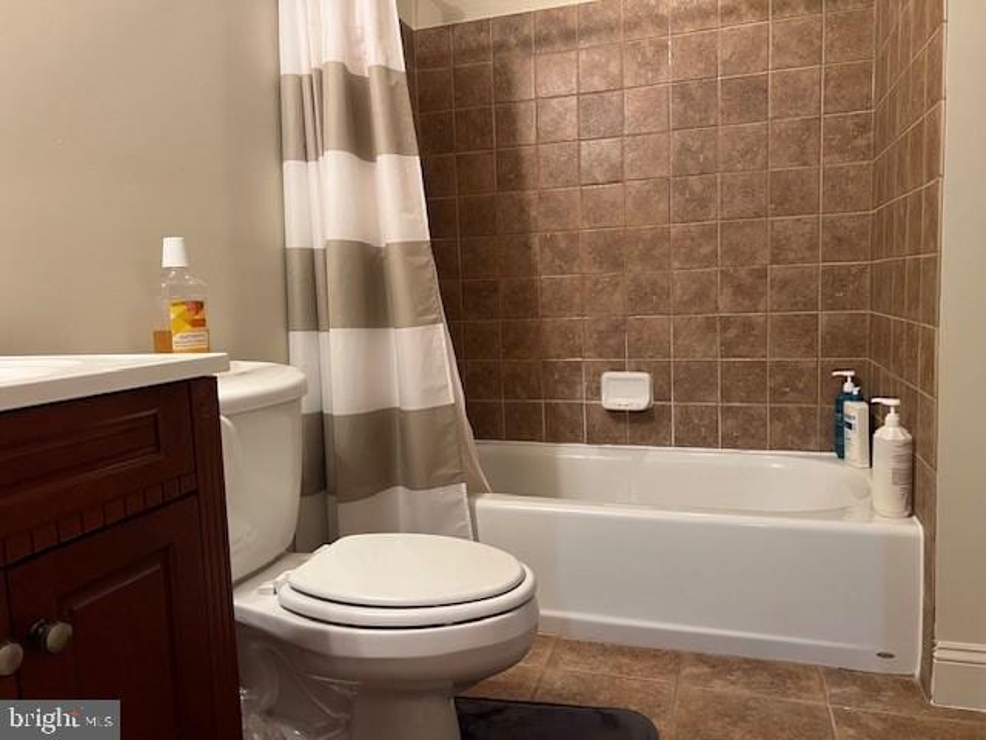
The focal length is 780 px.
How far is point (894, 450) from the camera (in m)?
1.85
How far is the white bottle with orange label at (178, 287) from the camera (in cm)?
151.8
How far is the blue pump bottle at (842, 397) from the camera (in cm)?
236.3
